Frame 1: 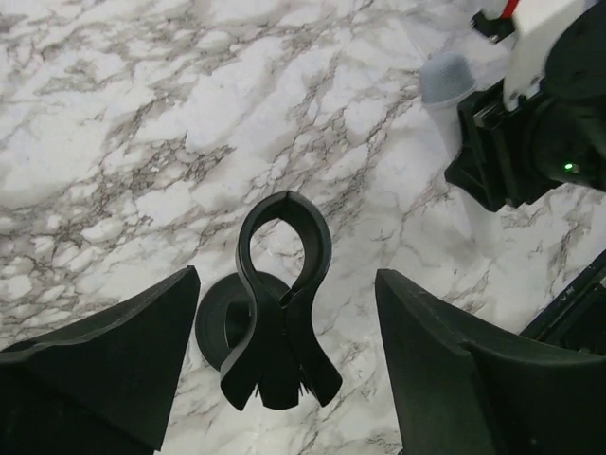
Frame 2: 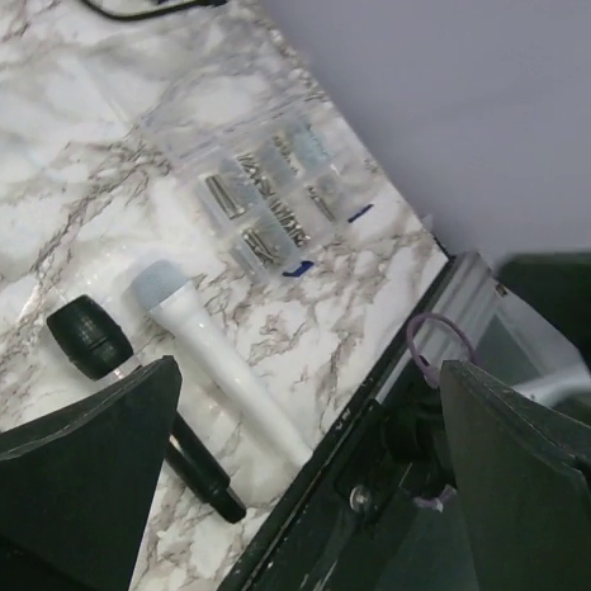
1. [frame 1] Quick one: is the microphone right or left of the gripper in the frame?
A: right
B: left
A
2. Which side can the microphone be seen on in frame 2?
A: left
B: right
A
